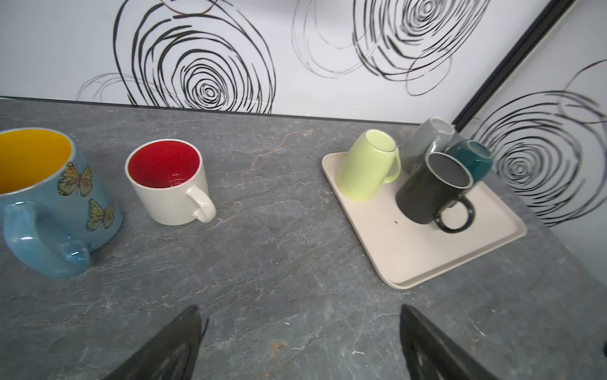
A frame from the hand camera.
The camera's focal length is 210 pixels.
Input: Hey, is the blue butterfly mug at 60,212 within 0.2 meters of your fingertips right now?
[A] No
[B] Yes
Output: A
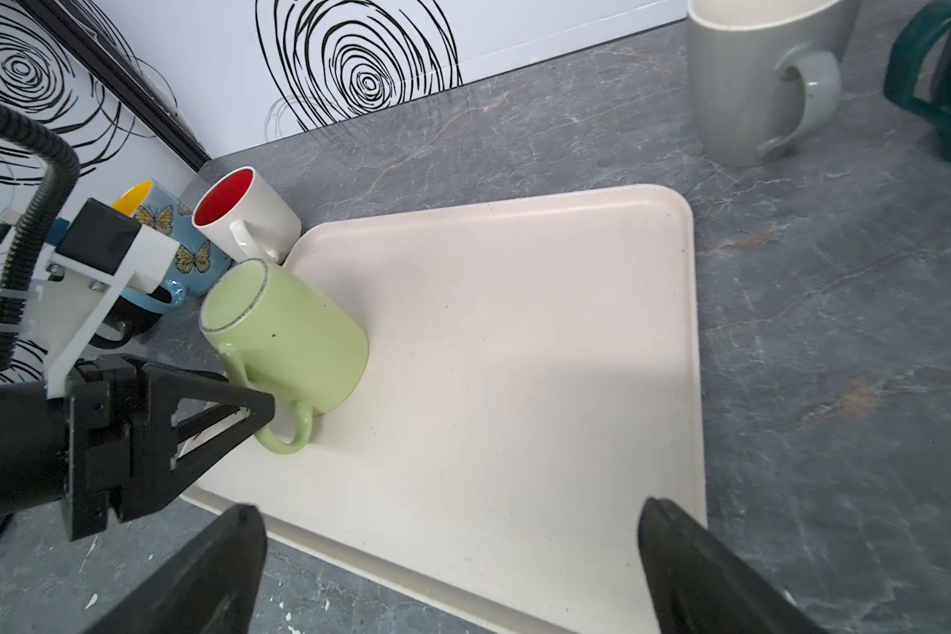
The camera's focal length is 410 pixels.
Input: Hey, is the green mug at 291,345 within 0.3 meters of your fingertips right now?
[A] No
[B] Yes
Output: B
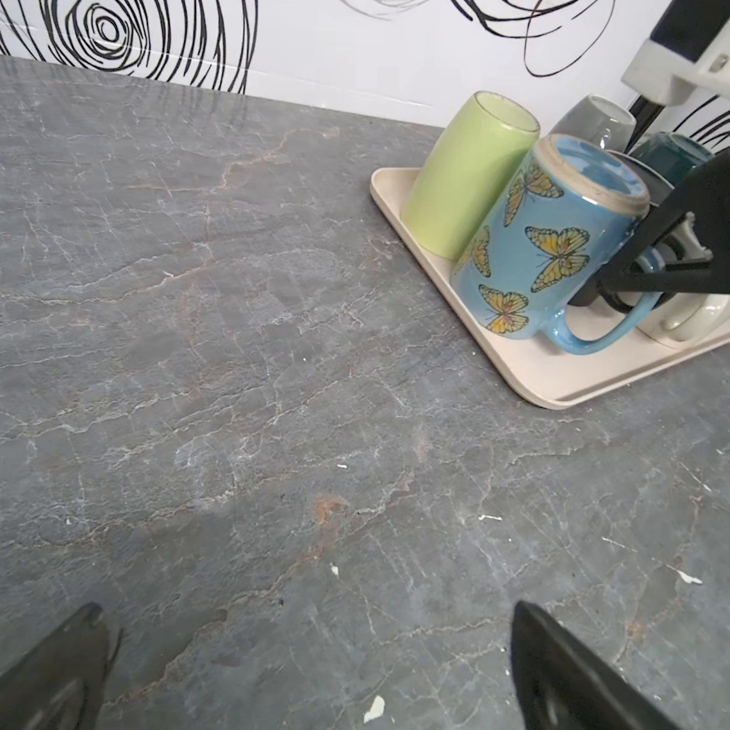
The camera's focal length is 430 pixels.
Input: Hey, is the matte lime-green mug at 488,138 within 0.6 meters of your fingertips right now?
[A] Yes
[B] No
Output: A
